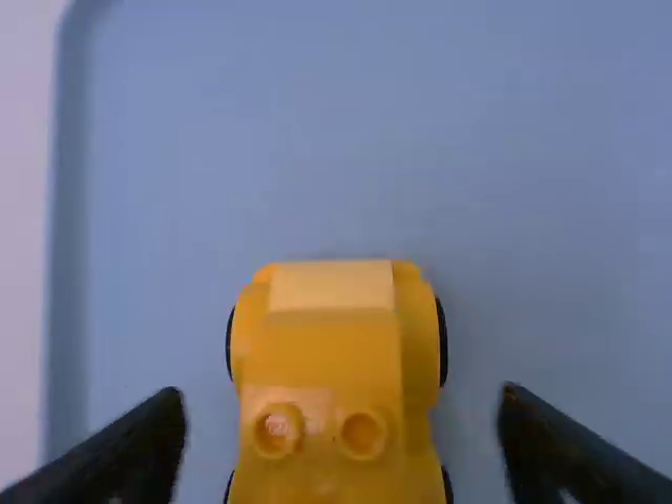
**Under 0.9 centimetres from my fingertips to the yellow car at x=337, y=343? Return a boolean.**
false

